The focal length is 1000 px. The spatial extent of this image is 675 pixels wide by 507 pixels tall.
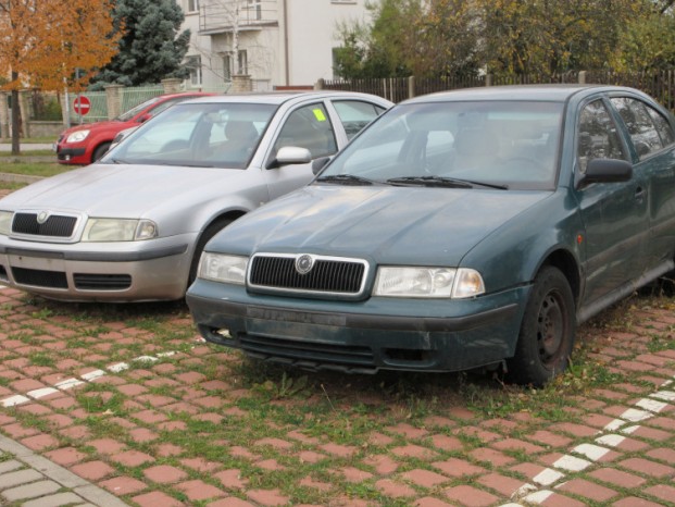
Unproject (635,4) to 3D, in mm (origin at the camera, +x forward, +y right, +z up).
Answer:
(24348, 7242, 6039)

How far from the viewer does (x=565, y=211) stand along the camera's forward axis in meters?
5.76

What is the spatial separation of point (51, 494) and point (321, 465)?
1181 mm

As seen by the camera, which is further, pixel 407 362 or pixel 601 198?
pixel 601 198

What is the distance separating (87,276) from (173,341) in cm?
85

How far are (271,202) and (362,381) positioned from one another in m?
1.37

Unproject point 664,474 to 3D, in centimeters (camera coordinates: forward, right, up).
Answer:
(438, 143, -97)

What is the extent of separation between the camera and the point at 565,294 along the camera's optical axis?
564cm

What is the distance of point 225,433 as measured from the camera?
501 centimetres

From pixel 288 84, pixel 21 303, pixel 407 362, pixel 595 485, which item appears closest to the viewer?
pixel 595 485

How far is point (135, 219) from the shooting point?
7.12 meters

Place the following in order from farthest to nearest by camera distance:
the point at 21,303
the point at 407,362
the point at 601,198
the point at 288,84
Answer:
the point at 288,84
the point at 21,303
the point at 601,198
the point at 407,362

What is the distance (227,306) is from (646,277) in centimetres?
312

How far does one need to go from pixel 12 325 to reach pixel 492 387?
3784 mm

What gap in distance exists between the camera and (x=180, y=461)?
184 inches

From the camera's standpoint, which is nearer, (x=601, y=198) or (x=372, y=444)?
(x=372, y=444)

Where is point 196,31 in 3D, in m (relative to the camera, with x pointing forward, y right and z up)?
(49.89, -7.03, 11.07)

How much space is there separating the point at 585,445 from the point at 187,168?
4.42 m

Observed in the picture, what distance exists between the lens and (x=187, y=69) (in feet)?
144

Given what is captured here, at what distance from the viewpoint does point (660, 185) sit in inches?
277

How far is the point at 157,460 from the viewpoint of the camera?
184 inches

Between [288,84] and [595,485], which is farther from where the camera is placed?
[288,84]

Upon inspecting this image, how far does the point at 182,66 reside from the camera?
4323 centimetres
